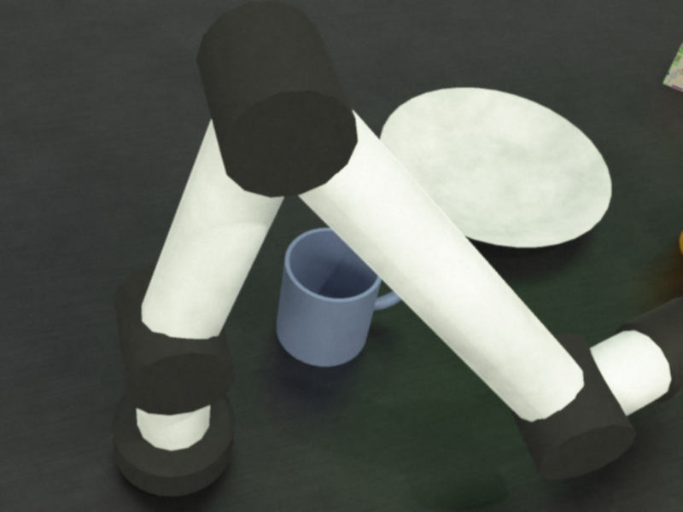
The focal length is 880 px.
Of the plate seen at 500,165 and the mug seen at 321,317, the lower depth value goes to the mug.
Of pixel 456,364 and pixel 160,55, the lower depth value goes to pixel 456,364.
Of pixel 323,194 and pixel 608,323, the lower depth value goes to pixel 323,194.
Of pixel 412,37 and pixel 122,428, the lower depth value goes to pixel 122,428.
The segment joining the plate seen at 500,165 and the mug seen at 321,317 has a length of 31.4 centimetres.
Seen from the camera, pixel 561,210 lies at a depth of 82.1 centimetres.
The 3D distance between pixel 561,210 and pixel 160,55 comes to 43.8 centimetres.
The distance separating pixel 412,37 and pixel 456,364 is roughly 45.4 centimetres.
